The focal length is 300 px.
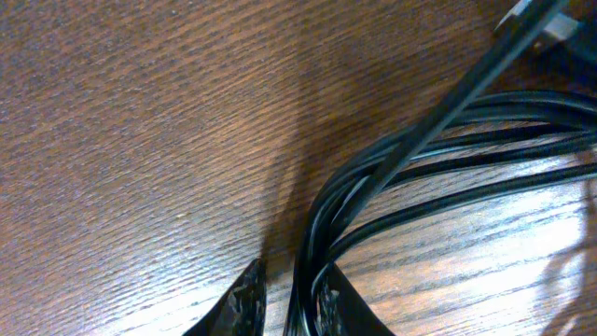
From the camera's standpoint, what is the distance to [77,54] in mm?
85

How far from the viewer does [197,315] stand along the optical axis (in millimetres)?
104

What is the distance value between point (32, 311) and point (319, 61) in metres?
0.131

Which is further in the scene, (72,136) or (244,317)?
(72,136)

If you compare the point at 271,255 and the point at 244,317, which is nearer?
the point at 244,317

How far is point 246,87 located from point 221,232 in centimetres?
4.6

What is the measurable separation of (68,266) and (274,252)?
2.80 inches

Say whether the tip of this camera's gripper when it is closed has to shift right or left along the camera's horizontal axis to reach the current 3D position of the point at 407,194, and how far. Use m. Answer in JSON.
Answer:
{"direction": "right", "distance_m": 0.033}

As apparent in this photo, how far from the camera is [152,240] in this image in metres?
0.098

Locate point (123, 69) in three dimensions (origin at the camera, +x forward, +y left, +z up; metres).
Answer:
(0.085, 0.050, 0.028)

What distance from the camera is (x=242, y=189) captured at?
0.302 feet

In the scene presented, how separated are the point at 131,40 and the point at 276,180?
5.6 centimetres

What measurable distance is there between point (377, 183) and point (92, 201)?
0.088m

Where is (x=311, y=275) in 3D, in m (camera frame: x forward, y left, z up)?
(0.093, -0.004, -0.033)

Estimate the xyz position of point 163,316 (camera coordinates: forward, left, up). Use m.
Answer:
(0.105, 0.047, -0.052)

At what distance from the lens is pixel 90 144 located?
0.299ft

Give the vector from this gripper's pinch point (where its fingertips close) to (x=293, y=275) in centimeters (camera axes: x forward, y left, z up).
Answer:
(0.1, 0.1, 0.0)

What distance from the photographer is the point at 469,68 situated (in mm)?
81

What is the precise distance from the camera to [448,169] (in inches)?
3.45

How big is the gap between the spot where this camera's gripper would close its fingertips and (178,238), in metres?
0.040

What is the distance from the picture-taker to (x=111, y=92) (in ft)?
0.285

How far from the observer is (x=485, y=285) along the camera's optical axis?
3.79 inches

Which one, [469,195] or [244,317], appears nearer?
[244,317]

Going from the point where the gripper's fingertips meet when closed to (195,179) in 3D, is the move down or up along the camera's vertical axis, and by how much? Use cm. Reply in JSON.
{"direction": "up", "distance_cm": 3.0}

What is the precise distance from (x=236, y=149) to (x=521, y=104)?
3.14 inches
